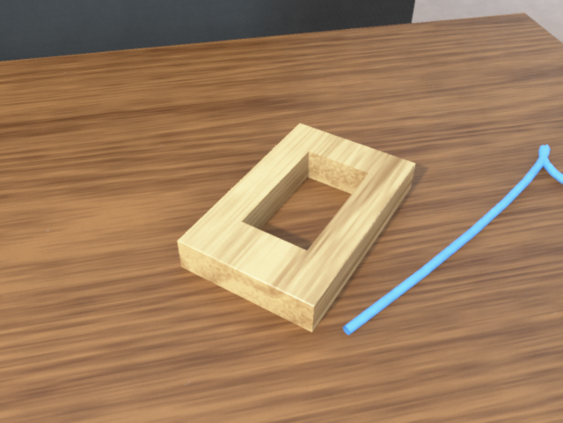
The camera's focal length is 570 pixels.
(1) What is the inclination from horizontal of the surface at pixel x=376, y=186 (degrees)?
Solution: about 0 degrees
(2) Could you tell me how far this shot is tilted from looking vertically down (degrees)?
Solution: about 47 degrees
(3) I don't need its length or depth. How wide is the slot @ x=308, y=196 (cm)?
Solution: about 4.1cm
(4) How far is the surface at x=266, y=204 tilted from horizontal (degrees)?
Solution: about 90 degrees
